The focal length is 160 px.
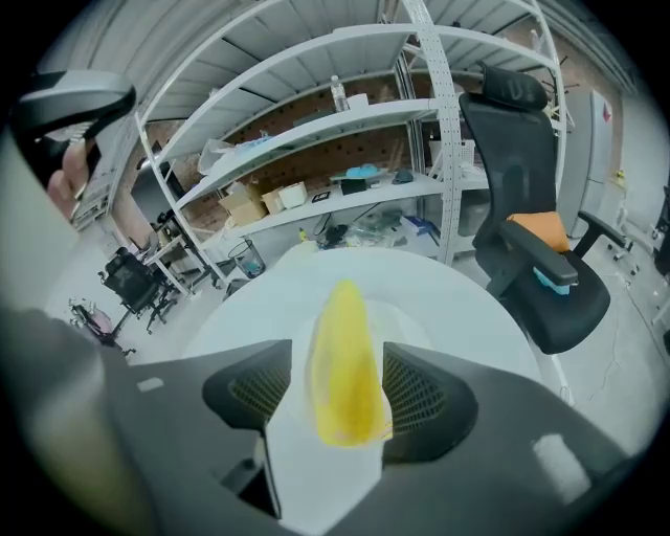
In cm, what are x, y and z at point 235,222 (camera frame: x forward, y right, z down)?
(112.4, -82.4, -34.4)

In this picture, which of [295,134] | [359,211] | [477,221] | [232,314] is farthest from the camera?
[359,211]

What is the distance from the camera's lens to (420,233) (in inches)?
40.16

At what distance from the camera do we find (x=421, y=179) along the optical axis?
2.571 ft

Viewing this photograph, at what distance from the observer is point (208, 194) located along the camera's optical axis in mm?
1451

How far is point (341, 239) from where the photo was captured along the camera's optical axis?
4.097 feet

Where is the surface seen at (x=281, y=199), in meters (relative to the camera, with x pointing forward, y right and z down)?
(0.961, -0.367, -0.431)

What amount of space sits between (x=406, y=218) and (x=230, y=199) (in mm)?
1245

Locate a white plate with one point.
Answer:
(404, 314)

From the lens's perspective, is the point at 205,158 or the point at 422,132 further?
the point at 422,132

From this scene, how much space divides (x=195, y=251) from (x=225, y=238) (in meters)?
1.329

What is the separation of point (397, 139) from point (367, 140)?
0.759ft

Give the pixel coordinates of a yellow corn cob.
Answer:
[343,366]

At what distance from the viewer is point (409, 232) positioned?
3.551 feet

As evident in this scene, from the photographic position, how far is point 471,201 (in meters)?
0.749

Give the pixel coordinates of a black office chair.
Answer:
[534,241]

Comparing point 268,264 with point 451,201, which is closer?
point 451,201

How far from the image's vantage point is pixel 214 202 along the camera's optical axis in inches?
59.49

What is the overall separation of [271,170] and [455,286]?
5.303 ft

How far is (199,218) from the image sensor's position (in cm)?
168.6

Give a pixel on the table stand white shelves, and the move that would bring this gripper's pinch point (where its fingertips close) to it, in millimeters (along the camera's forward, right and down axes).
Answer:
(314, 127), offset (479, -96, -687)
